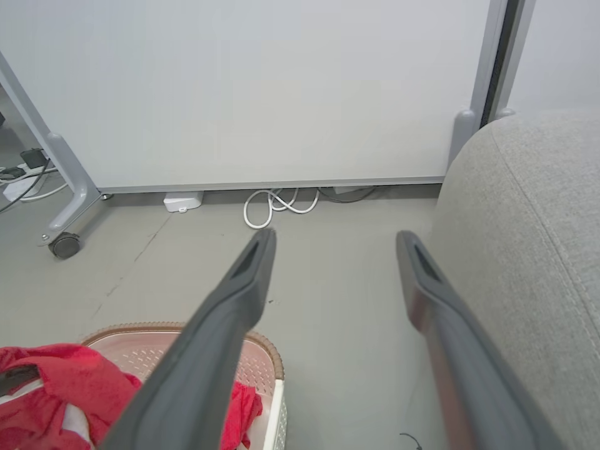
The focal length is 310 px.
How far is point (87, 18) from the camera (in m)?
0.539
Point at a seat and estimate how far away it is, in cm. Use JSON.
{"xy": [597, 250], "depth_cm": 19.1}
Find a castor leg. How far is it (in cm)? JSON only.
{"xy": [66, 244], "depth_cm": 70.9}
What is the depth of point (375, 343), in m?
0.514
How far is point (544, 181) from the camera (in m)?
0.255
